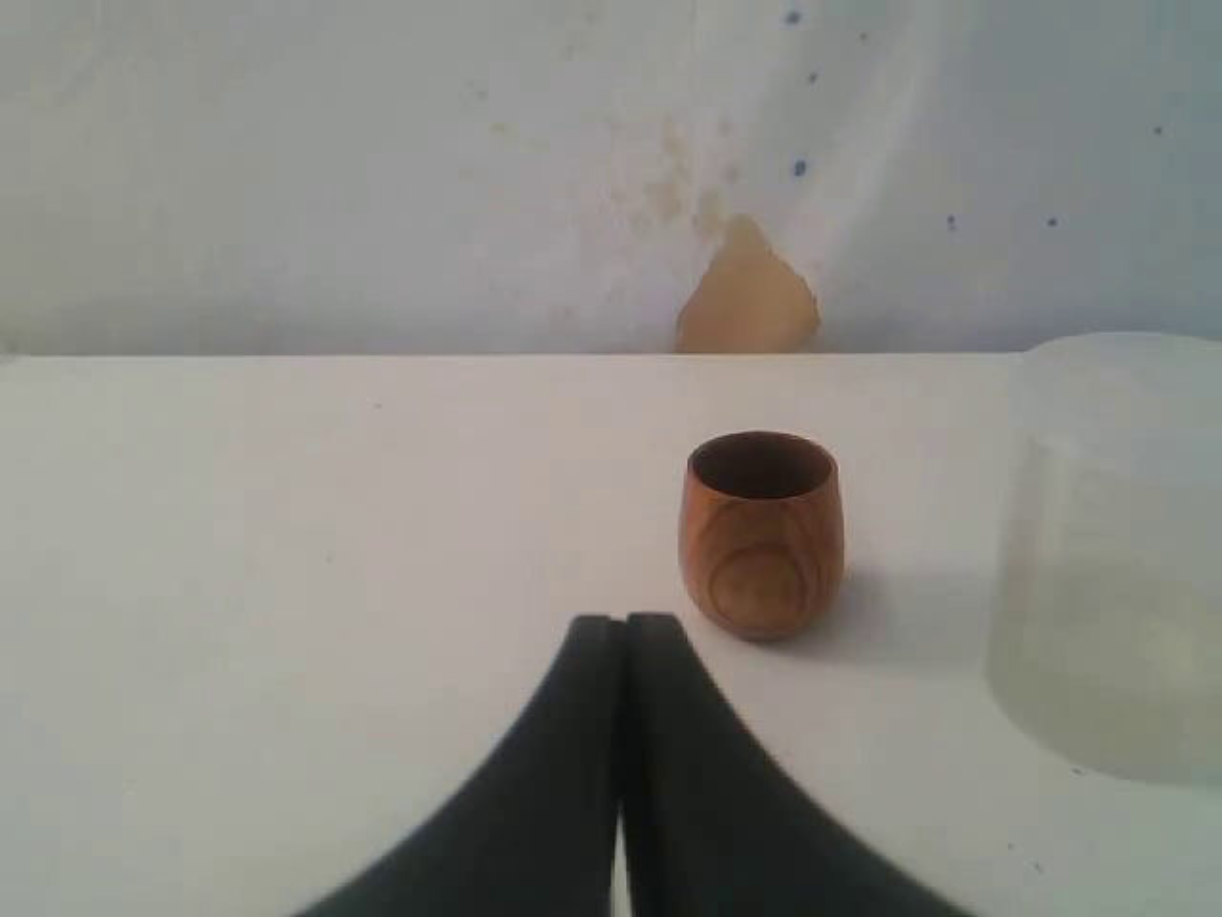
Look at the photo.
For the wooden cup at (762, 532), the width is 7.4 cm.
Of the frosted cup at (1116, 556) and the wooden cup at (762, 532), the one farther from the camera is the wooden cup.
